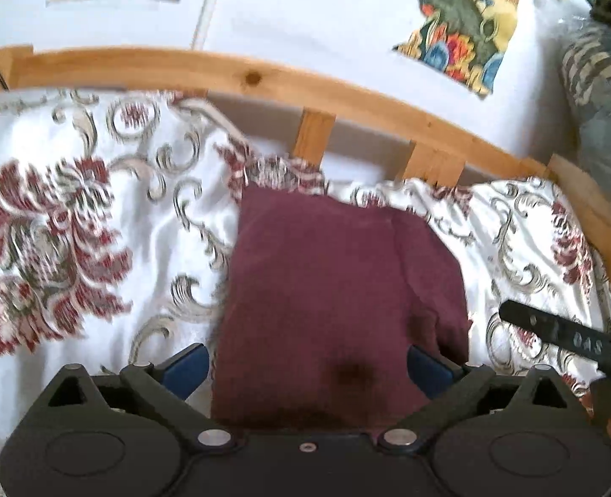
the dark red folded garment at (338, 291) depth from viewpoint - 0.225m.
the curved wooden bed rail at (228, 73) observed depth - 0.365m.
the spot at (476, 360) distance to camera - 0.284m.
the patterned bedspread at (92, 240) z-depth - 0.221m.
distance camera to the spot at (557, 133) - 0.560m.
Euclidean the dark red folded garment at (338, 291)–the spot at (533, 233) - 0.372m.
